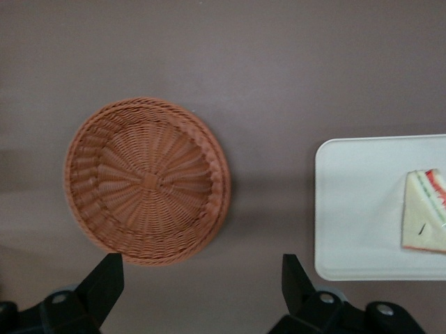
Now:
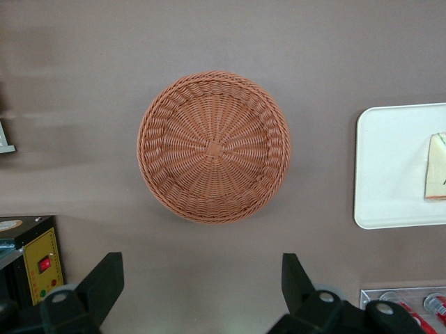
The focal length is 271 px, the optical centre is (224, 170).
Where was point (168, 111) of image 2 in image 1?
[101, 139]
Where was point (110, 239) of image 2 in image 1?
[46, 273]
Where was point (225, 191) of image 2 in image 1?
[165, 228]
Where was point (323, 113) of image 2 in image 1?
[276, 144]
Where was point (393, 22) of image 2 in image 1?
[355, 42]
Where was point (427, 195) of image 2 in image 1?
[404, 244]
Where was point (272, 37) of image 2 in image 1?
[215, 59]
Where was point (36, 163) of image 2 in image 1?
out of view
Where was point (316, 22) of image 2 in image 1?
[265, 42]
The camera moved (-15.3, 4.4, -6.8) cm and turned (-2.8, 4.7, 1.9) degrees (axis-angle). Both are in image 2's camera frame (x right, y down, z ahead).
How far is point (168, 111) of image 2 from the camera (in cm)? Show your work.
In image 1: (101, 139)
Lens distortion: small
Without the rotation = (101, 139) rotated by (2.8, -4.7, -1.9) degrees = (71, 129)
Disparity in x = 71 - 168 = -97 px
Pixels from centre = 71 - 224 = -153 px
Depth = (focal length × move right - pixels from centre × move ahead) / disparity = (271 × (-15.3) - (-153) × (-6.8)) / (-97) = (-4146.3 - 1040.4) / (-97) = -5186.7 / (-97) = 53.5 cm
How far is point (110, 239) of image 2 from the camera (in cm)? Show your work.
In image 1: (46, 273)
Lens distortion: small
Without the rotation = (46, 273) rotated by (2.8, -4.7, -1.9) degrees = (20, 270)
Disparity in x = 20 - 110 = -90 px
Pixels from centre = 20 - 224 = -204 px
Depth = (focal length × move right - pixels from centre × move ahead) / disparity = (271 × (-15.3) - (-204) × (-6.8)) / (-90) = (-4146.3 - 1387.2) / (-90) = -5533.5 / (-90) = 61.5 cm
